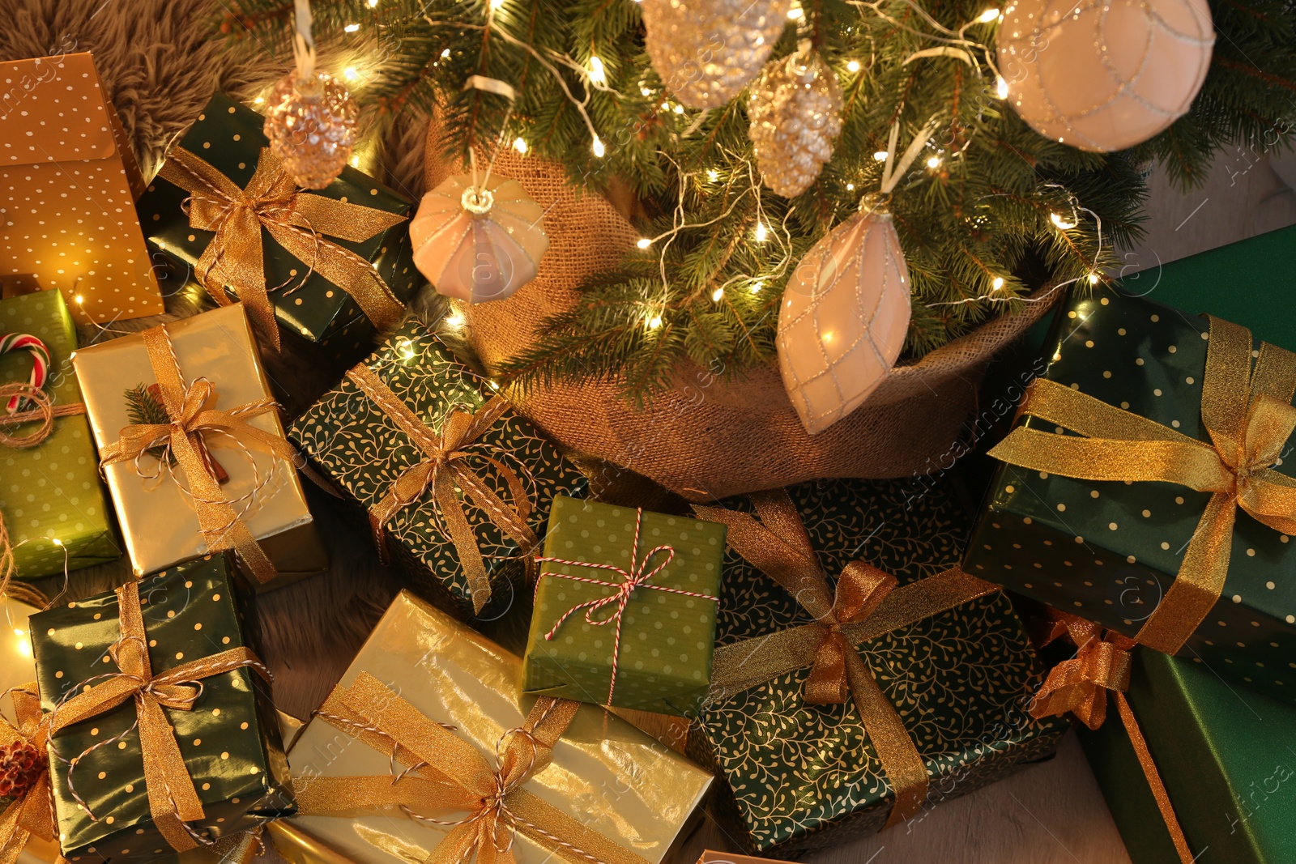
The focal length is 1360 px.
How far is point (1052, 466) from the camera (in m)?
0.751
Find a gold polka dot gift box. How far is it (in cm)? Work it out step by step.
Location: (282, 236)
Opposite edges: (165, 163), (403, 313)
Span in the image = sqrt((403 - 165)^2 + (313 - 163)^2) = 281 px
Physical span: about 18.6 cm
Depth = focal length * physical span / span in the image = 1360 * 18.6 / 281 = 90.0 cm
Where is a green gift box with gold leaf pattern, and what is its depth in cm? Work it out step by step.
Location: (438, 472)
Opposite edges: (355, 365), (522, 583)
Span in the image = sqrt((522 - 355)^2 + (583 - 365)^2) = 275 px
Physical span: about 17.4 cm
Depth = focal length * physical span / span in the image = 1360 * 17.4 / 275 = 86.1 cm
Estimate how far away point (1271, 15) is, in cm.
63.7
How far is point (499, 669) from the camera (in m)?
0.837
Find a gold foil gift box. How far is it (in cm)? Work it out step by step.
Location: (198, 449)
Opposite edges: (135, 333), (272, 585)
Span in the image = sqrt((272 - 135)^2 + (585 - 333)^2) = 287 px
Physical span: about 18.0 cm
Depth = focal length * physical span / span in the image = 1360 * 18.0 / 287 = 85.3 cm
